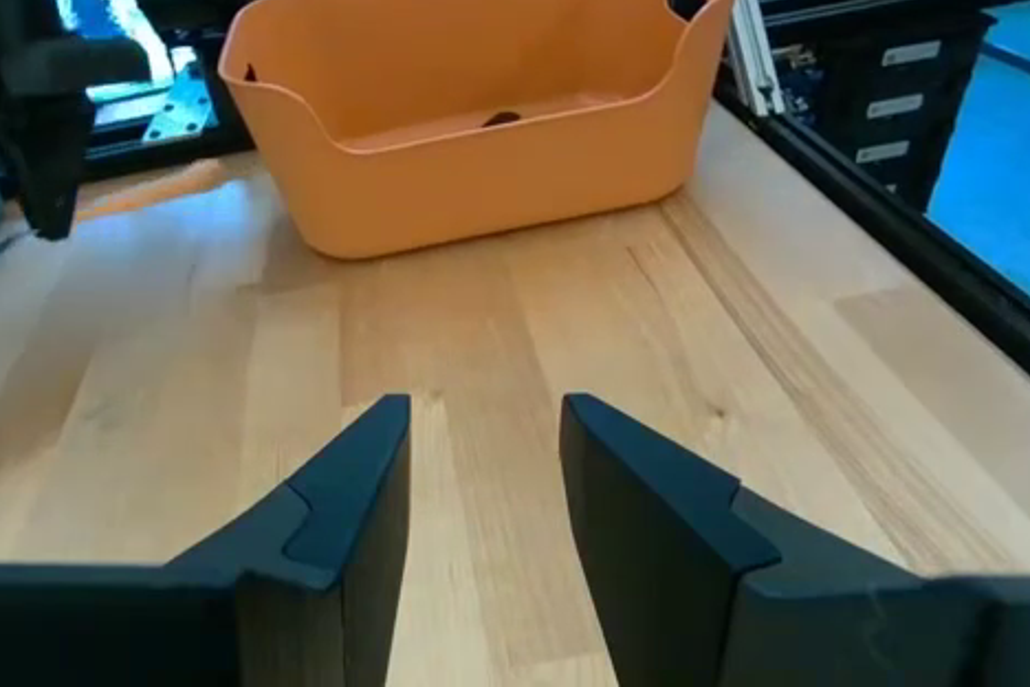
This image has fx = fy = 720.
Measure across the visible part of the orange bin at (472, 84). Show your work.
Actual span ~ 24.7 cm
Opposite edges: (253, 136), (720, 45)
Apparent span = sqrt((720 - 253)**2 + (136 - 45)**2) = 476 px
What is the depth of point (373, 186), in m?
0.382
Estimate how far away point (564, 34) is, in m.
0.508
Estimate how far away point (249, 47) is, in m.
0.445
